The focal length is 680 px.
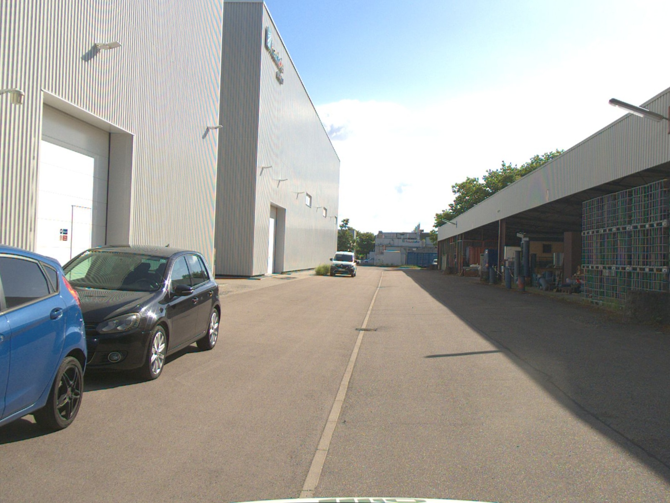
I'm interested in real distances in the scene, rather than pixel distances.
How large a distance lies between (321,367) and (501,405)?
3.19 metres

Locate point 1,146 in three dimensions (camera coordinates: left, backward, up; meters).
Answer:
(6.20, -12.58, 1.85)

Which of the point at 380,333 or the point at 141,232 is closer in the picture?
the point at 380,333

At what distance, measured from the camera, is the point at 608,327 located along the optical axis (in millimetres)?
15154

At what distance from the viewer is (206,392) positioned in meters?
7.48

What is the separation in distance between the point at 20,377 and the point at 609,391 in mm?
6257

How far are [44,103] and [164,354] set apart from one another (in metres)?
8.27

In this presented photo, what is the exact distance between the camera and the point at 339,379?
8908mm

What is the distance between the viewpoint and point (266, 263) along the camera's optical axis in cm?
4050

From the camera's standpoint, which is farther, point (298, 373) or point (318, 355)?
point (318, 355)

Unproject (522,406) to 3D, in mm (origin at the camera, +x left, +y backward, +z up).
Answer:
(-1992, -7198, -1568)

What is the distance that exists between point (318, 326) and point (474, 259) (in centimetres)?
4939

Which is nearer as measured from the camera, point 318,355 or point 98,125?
point 318,355

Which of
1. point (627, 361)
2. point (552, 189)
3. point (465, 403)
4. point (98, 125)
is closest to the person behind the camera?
point (465, 403)

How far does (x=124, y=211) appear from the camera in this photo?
19.0 meters

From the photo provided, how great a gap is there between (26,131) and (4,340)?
10.1 m

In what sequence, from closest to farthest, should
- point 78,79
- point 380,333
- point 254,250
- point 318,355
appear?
point 318,355 < point 380,333 < point 78,79 < point 254,250

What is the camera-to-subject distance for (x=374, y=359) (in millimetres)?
10670

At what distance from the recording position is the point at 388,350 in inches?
457

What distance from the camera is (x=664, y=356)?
1057cm

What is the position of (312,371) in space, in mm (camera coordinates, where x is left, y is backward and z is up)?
(309, -9313, -1568)

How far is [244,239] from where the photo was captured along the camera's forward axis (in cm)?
3686

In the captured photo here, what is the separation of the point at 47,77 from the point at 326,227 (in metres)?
65.1
